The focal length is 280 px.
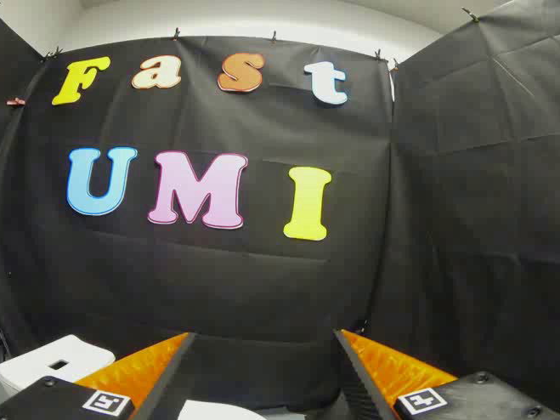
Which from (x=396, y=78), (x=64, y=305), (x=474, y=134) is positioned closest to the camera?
(x=474, y=134)

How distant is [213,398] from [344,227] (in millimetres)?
983

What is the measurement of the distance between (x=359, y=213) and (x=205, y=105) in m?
0.805

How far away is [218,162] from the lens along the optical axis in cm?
102.1

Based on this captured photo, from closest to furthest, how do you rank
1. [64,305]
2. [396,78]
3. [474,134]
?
1. [474,134]
2. [64,305]
3. [396,78]

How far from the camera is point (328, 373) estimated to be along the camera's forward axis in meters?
0.970

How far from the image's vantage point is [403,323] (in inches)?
33.80

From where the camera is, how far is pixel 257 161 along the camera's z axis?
104.3cm

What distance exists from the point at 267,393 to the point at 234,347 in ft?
0.990

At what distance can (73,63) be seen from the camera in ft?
3.251

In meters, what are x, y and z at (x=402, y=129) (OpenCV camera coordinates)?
(0.522, -0.396, 1.065)

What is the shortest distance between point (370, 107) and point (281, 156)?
19.84 inches

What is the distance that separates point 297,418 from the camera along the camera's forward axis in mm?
957

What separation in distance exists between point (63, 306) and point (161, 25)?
1683 mm

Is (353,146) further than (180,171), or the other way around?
(353,146)

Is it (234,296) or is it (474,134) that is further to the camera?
(234,296)

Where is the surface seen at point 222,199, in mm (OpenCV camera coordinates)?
(-210, -46, 1000)

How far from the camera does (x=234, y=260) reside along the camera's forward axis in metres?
0.970

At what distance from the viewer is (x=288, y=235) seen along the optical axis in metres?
1.014

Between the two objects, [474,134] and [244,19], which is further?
[244,19]

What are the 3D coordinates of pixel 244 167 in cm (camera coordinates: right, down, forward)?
(-13.3, -18.6, 103.1)

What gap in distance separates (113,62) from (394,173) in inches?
58.24

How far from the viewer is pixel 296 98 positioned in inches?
43.31
